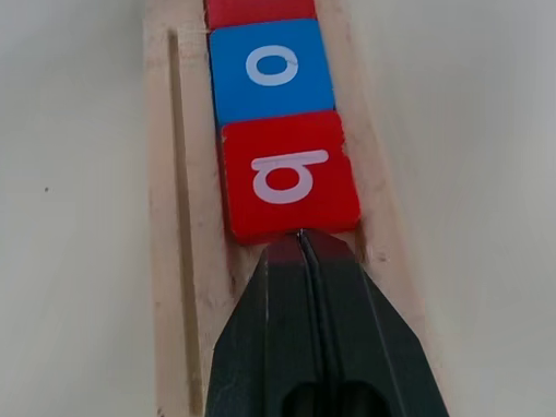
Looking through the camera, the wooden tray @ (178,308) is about 4 inches away.
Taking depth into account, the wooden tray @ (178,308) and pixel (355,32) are 3 inches apart.
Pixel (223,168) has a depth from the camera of 4 inches.
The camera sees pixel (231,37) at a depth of 5 inches.
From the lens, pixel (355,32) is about 5 inches away.
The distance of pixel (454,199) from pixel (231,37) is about 3 inches.
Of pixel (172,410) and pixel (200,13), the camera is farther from pixel (200,13).
